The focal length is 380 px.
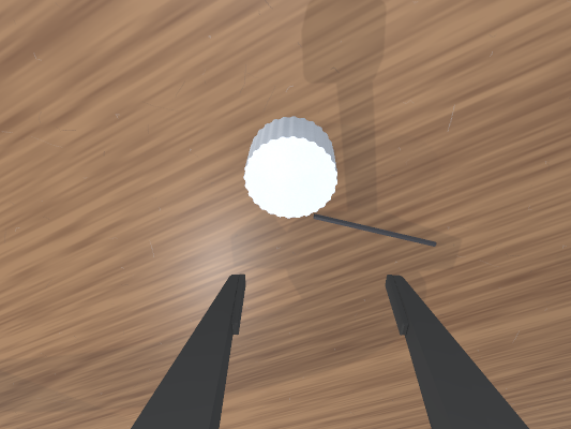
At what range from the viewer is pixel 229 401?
1.033 feet

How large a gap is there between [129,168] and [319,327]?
0.158 metres

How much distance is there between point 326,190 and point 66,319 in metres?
0.208

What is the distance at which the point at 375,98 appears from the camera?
167 mm

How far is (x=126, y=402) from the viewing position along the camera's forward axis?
321 mm

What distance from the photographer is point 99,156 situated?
18.9cm

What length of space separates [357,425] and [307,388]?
71mm

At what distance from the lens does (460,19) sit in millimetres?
148

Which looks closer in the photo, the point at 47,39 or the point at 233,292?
the point at 233,292

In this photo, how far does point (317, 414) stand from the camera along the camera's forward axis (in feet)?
1.058

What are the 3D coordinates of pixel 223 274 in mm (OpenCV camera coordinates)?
(-38, 36, 232)

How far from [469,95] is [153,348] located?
0.257 meters

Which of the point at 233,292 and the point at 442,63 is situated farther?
the point at 442,63

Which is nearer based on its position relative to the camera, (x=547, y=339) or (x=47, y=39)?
(x=47, y=39)

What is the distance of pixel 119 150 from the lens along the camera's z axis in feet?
0.613

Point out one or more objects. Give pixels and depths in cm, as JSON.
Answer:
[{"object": "cap", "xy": [290, 167], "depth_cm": 16.3}]

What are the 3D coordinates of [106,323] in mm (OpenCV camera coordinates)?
(-123, 75, 263)

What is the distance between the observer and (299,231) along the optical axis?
211 mm
